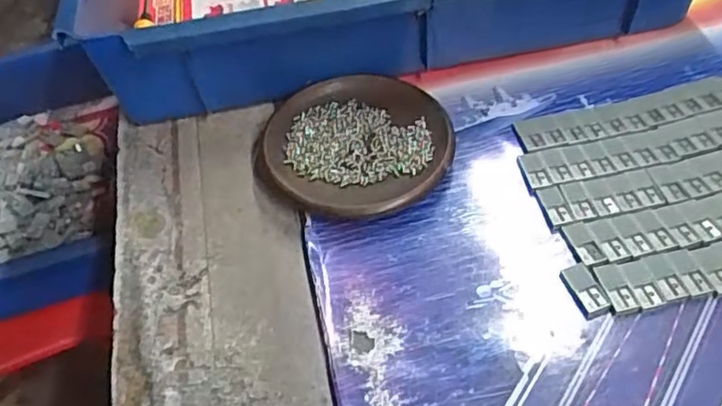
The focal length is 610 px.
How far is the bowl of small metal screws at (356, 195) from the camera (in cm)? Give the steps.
Edges: (260, 145), (455, 145)
Real span ≈ 11.8 cm
Span in pixels = 455 − 260 = 195 px
Depth = focal length × real span ÷ span in pixels = 610 × 11.8 ÷ 195 = 36.9 cm
